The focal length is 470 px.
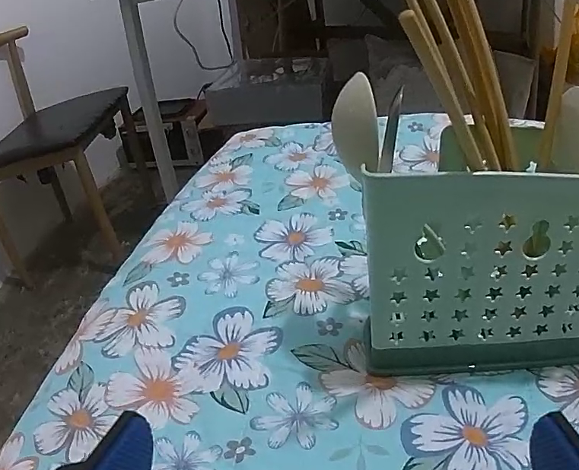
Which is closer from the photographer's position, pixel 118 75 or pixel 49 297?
pixel 49 297

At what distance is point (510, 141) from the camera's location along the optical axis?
246 mm

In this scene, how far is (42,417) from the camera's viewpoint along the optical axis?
0.910 ft

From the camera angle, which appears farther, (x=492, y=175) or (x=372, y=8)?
(x=372, y=8)

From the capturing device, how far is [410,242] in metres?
0.23

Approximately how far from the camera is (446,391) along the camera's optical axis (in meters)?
0.26

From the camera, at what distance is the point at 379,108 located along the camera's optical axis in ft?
3.91

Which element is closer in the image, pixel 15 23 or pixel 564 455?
pixel 564 455

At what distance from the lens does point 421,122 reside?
0.53m

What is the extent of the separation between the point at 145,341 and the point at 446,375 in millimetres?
210

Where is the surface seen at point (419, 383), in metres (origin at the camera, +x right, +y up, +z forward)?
(0.079, -0.090, 0.268)

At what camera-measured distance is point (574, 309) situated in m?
0.24

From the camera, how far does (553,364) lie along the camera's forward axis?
0.862ft

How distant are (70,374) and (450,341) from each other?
26.6 centimetres

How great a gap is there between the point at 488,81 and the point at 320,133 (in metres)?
0.34

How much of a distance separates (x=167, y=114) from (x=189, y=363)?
1.49 metres

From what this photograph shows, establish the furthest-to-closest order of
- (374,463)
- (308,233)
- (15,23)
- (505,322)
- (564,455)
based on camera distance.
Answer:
(15,23)
(308,233)
(505,322)
(374,463)
(564,455)

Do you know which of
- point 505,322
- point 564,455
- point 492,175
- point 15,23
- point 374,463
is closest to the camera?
point 564,455

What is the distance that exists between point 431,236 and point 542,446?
0.460 ft

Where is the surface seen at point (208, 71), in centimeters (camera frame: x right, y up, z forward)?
(-40.0, 79.0, 214.6)

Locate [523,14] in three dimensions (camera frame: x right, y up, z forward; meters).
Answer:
(0.860, 0.878, 1.488)

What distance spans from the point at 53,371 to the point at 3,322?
1.01 metres

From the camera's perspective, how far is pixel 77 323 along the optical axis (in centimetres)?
107.9
